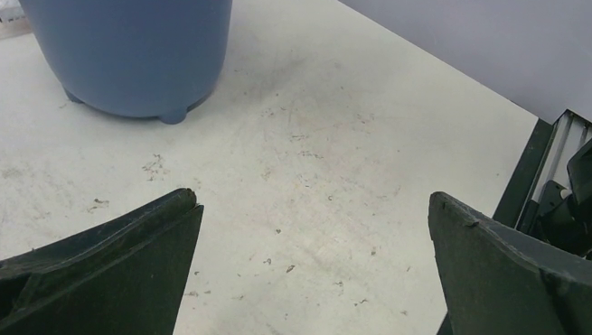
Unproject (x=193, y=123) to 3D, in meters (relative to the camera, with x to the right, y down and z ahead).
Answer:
(-0.129, -0.057, 0.507)

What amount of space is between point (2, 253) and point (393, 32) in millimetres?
723

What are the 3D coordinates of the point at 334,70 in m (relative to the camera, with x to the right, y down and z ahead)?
(0.064, -0.157, 0.626)

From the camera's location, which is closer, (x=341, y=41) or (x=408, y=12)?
(x=341, y=41)

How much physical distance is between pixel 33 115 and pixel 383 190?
0.43 metres

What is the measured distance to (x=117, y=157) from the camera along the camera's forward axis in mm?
456

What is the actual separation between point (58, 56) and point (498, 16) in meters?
0.66

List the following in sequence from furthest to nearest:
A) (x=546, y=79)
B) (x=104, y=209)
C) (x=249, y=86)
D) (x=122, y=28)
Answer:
(x=546, y=79) > (x=249, y=86) > (x=104, y=209) > (x=122, y=28)

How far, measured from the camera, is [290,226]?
0.44 meters

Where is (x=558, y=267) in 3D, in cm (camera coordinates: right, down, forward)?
(5.2, 2.0, 7.3)

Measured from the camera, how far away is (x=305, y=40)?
663 millimetres

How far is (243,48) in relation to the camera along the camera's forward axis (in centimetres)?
61.9

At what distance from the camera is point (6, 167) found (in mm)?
426

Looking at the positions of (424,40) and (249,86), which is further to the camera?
(424,40)

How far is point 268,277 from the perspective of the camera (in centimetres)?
39.9

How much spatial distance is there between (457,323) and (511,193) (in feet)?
1.59

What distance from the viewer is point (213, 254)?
0.41 metres

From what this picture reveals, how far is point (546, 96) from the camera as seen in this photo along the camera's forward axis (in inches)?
26.52

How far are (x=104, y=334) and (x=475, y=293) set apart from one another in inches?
3.54

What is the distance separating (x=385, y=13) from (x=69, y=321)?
2.670ft

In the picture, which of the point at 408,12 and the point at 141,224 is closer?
the point at 141,224

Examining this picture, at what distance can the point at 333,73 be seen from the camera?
62.1 centimetres

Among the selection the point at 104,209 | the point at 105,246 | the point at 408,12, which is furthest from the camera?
the point at 408,12
